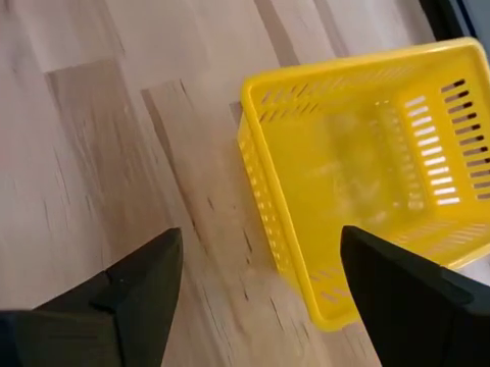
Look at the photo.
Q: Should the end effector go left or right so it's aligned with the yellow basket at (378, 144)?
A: Right
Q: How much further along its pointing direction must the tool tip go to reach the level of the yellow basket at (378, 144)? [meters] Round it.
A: 0.13 meters
